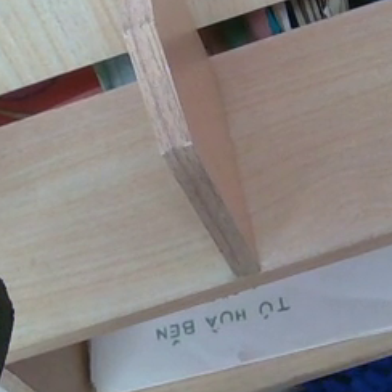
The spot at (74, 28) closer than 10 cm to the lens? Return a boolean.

False

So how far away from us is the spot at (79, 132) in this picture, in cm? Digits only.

35.3

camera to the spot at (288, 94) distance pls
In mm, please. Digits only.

333

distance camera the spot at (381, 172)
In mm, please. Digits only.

289

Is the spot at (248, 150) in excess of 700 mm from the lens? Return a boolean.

False

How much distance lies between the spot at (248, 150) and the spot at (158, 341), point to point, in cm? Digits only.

14.3

